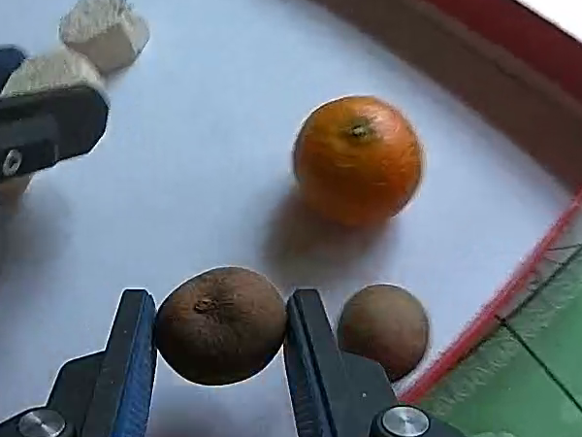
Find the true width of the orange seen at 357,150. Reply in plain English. To fit around the orange seen at 357,150, the fingers should spread 3.2 centimeters.
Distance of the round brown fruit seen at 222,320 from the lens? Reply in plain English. In camera coordinates, the round brown fruit seen at 222,320 has a depth of 11.1 centimeters.
